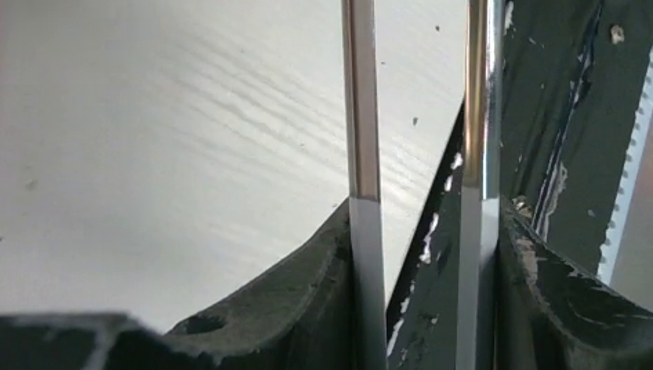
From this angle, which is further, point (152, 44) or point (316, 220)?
point (316, 220)

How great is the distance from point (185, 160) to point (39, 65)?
60mm

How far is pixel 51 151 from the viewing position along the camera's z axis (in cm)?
23.2

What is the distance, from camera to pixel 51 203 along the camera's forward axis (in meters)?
0.232

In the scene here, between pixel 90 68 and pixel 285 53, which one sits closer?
pixel 90 68

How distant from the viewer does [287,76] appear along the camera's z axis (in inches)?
10.38

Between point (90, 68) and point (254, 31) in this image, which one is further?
point (254, 31)

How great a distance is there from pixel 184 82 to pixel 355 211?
0.479ft

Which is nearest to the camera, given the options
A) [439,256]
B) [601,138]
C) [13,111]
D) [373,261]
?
[373,261]

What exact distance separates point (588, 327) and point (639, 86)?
334 millimetres

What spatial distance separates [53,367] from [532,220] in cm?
30.1

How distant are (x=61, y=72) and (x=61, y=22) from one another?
0.018 m

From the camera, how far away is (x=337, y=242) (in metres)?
0.111

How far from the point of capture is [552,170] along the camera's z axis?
0.315 metres

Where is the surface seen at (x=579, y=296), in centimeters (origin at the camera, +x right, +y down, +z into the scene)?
(3.6, 1.6, 8.1)

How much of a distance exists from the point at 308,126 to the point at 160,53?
0.066 m

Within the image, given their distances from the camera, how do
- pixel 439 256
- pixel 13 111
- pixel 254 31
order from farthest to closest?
pixel 439 256 → pixel 254 31 → pixel 13 111

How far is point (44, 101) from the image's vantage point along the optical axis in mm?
230

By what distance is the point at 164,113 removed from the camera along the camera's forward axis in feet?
0.805

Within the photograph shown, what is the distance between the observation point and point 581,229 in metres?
0.322

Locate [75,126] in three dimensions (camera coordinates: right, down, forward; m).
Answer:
(-0.089, -0.022, 0.234)

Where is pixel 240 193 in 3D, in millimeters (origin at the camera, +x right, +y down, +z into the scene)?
(-34, 3, 257)

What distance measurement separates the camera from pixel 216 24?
0.828ft
